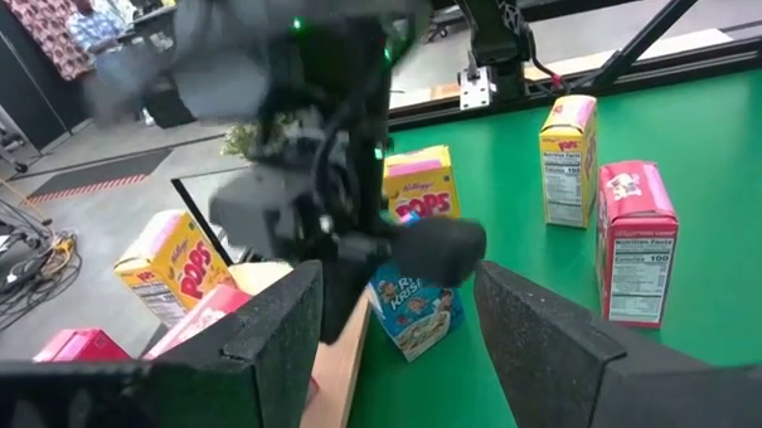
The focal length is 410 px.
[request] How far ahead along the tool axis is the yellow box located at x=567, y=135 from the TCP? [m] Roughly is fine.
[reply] 0.29 m
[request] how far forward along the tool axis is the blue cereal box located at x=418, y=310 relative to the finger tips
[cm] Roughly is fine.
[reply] 21 cm
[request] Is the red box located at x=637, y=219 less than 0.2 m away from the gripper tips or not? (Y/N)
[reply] N
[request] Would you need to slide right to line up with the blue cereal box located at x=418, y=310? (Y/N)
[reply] Y
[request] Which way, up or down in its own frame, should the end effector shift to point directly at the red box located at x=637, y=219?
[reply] down
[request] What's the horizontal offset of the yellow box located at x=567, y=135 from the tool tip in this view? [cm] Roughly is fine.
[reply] 19 cm to the right
